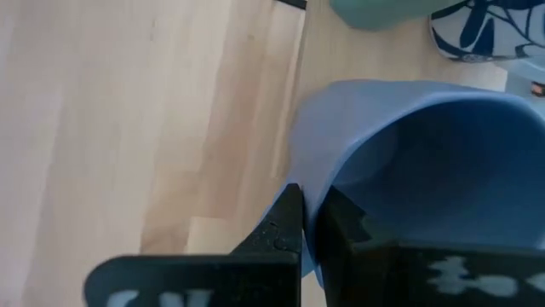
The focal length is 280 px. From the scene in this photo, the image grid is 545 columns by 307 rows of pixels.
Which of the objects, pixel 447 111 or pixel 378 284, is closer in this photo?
pixel 378 284

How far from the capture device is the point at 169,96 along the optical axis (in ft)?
0.980

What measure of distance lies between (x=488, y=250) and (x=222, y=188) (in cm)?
30.0

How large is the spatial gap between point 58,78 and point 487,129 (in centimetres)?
34.3

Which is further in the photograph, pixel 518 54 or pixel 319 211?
pixel 518 54

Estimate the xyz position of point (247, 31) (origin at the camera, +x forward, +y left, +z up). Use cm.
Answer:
(32.1, 2.9, 14.2)

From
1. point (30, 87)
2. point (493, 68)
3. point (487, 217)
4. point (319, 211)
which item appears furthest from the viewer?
point (30, 87)

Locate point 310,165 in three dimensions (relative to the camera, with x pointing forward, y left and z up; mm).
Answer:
(103, -14, -4)

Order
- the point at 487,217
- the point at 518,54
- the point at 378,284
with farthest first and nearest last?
the point at 518,54 → the point at 487,217 → the point at 378,284

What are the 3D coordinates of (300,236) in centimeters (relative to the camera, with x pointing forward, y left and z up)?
(6.5, -0.7, -1.9)

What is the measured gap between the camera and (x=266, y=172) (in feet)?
1.105

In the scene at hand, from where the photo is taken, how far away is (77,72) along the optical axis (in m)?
0.272

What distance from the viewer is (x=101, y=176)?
0.283m

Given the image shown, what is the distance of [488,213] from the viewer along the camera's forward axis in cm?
12.4

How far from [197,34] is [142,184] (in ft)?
0.571

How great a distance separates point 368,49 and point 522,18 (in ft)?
0.292

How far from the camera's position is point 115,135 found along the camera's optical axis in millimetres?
285

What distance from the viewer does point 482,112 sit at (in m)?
0.116

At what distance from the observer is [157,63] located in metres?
0.294

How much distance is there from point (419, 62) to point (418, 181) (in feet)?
0.358

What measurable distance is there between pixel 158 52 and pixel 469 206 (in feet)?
0.989

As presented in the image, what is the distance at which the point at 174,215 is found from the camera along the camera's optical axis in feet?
1.007

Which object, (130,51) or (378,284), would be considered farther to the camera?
(130,51)
